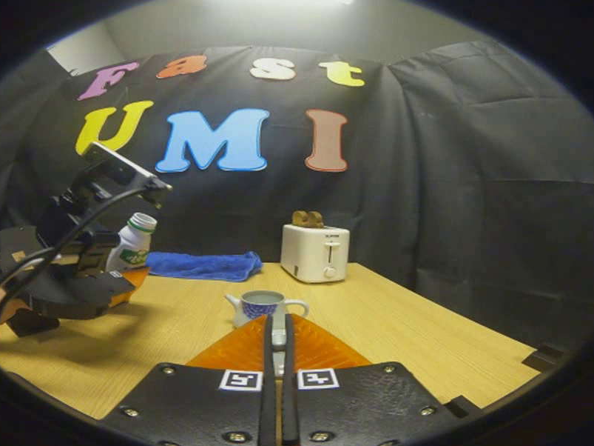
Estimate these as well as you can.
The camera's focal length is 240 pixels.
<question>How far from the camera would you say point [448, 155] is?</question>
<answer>67.0 centimeters</answer>
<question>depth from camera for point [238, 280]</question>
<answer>54.0 centimeters</answer>
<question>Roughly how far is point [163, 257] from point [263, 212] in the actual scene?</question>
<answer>33.9 centimeters</answer>
